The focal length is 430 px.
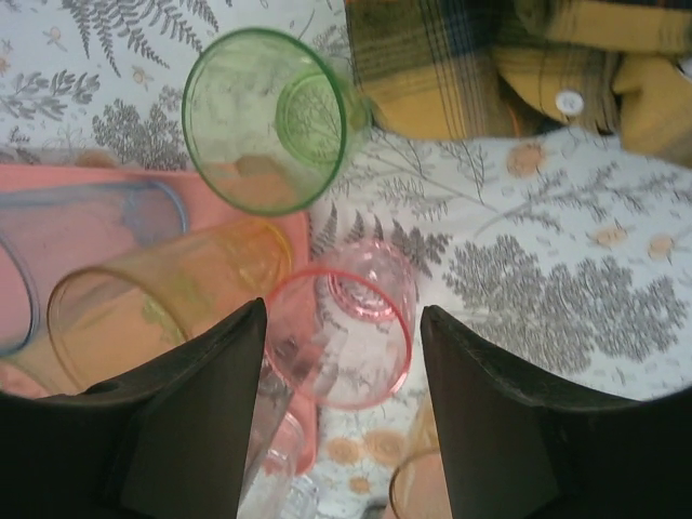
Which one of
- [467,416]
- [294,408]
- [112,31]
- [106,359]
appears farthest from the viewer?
[294,408]

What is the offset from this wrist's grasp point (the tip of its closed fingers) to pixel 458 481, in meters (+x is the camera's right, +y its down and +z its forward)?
(0.028, 0.034, -0.050)

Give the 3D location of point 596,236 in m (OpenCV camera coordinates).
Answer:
(0.149, -0.013, 0.253)

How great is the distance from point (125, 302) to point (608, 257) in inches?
10.79

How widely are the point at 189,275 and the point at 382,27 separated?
145mm

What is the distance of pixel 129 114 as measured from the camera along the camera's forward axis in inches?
12.42

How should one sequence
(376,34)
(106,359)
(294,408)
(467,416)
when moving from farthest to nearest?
1. (294,408)
2. (106,359)
3. (376,34)
4. (467,416)

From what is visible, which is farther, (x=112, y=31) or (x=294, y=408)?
(x=294, y=408)

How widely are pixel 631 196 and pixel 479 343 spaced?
197 millimetres

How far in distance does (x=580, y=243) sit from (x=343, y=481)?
0.933 ft

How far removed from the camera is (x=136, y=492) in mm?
64

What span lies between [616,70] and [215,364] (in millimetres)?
201

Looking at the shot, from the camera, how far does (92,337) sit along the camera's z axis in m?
0.219

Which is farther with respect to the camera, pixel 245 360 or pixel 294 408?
pixel 294 408

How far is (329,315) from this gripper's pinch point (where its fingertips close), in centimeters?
17.8

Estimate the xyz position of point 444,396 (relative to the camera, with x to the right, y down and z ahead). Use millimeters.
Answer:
(26, 37, 112)

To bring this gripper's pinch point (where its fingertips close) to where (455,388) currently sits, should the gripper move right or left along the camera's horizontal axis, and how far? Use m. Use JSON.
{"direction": "right", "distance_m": 0.028}

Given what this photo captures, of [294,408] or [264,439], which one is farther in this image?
[294,408]

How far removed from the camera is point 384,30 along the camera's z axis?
0.190 meters

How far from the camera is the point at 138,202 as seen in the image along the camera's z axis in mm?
306

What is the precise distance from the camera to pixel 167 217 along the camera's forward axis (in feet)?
1.046

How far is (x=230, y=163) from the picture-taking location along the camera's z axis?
22.7 cm

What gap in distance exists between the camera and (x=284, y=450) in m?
0.351

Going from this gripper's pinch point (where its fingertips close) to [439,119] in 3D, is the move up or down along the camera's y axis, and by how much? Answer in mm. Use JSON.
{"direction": "up", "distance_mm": 88}

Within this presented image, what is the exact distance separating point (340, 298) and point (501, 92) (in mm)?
176

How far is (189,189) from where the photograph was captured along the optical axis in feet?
1.044

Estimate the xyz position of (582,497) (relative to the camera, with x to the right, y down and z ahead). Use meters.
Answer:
(0.030, 0.031, 0.054)
